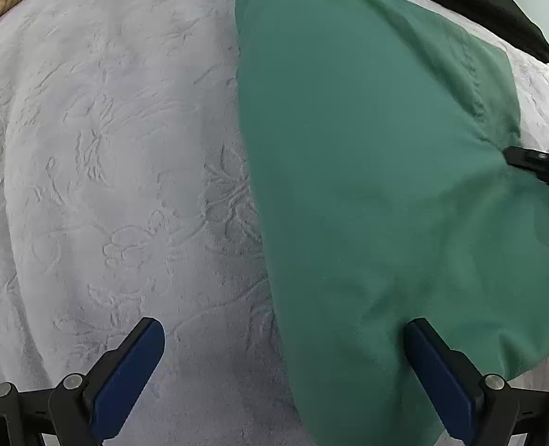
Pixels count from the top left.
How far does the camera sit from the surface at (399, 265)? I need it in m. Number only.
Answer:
0.110
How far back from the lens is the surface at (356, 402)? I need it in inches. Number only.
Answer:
3.7
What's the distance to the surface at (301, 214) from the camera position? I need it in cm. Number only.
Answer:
11.6
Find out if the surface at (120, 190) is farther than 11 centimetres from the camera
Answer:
Yes
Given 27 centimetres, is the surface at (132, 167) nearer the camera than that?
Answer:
Yes
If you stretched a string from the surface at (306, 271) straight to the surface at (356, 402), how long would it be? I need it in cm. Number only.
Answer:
5.7
